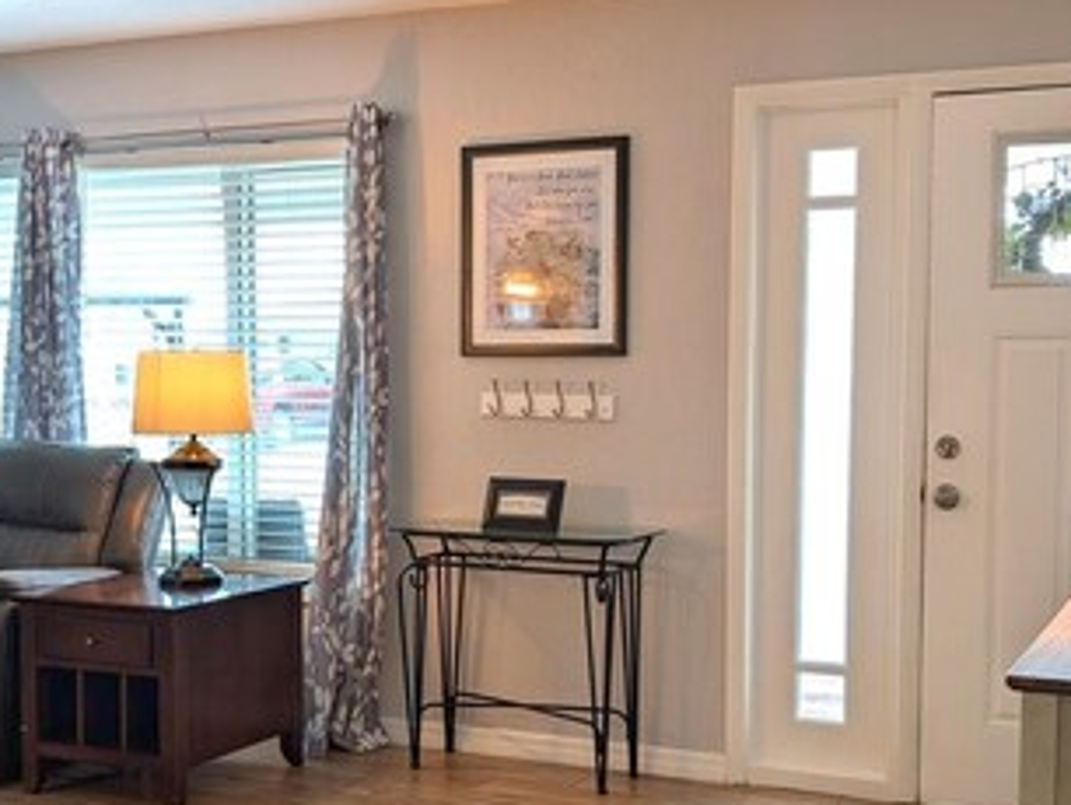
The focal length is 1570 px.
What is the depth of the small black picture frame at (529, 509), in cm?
495.3
